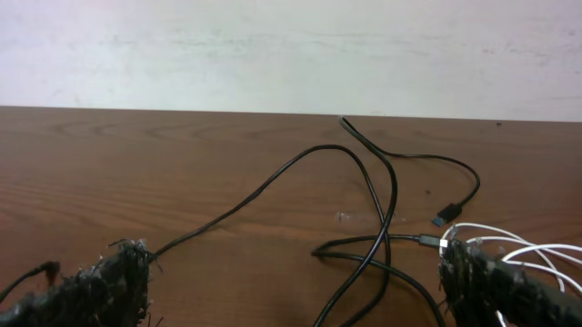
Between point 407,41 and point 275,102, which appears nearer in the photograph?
point 407,41

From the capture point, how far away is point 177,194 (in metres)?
0.39

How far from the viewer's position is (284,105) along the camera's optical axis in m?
0.61

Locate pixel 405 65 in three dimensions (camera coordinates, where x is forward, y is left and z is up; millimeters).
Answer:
(547, -217, 180)

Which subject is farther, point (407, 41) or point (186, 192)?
point (407, 41)

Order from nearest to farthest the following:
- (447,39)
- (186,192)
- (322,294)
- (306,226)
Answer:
1. (322,294)
2. (306,226)
3. (186,192)
4. (447,39)

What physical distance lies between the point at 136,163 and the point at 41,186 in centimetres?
12.4

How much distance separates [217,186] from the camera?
0.40 m

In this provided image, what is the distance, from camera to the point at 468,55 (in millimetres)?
527

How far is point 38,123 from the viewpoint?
58.6cm

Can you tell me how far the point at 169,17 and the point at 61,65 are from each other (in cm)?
27.5

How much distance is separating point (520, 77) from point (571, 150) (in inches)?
6.00

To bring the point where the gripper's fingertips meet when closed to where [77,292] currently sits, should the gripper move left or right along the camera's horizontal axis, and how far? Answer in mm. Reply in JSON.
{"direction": "left", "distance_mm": 50}

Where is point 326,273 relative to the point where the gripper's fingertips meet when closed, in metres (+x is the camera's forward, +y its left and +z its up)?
(0.188, -0.036, -0.073)

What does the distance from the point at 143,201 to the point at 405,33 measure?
502mm

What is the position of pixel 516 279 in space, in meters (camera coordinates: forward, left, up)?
(0.064, -0.050, -0.026)

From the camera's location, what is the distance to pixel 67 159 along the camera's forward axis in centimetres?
46.9

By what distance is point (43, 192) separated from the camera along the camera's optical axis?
39.7cm

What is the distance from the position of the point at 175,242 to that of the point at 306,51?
40.6 cm

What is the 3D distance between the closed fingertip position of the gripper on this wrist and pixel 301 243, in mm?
228

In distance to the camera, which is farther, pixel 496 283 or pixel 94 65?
pixel 94 65

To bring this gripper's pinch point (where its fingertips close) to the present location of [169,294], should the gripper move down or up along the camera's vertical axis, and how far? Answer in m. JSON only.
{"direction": "down", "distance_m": 0.086}

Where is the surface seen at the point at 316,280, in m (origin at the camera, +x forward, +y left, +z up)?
(0.277, -0.026, -0.111)

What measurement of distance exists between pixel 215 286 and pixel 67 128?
50.1 centimetres

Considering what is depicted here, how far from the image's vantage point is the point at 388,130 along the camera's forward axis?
54.6 cm

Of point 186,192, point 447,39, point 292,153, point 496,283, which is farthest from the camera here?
point 447,39

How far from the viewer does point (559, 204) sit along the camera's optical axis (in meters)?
0.36
